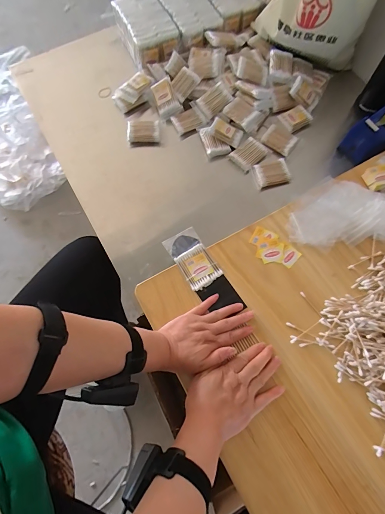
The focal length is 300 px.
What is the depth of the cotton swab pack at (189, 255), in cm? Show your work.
Edge pixels: (177, 234), (210, 284)
Physical size ≈ 11.2 cm
Size in pixels = √((210 − 177)² + (284 − 234)²) = 60 px
Distance = focal length × physical size / size in pixels = 300 × 11.2 / 60 = 56.0 cm
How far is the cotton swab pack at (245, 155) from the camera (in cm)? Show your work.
Edge pixels: (236, 165), (261, 143)
Physical size ≈ 7.7 cm
Size in pixels = √((261 − 236)² + (165 − 143)²) = 33 px
Distance = focal length × physical size / size in pixels = 300 × 7.7 / 33 = 70.0 cm
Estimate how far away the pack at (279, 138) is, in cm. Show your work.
Edge pixels: (266, 130), (292, 149)
Physical size ≈ 7.5 cm
Size in pixels = √((292 − 266)² + (149 − 130)²) = 32 px
Distance = focal length × physical size / size in pixels = 300 × 7.5 / 32 = 70.3 cm
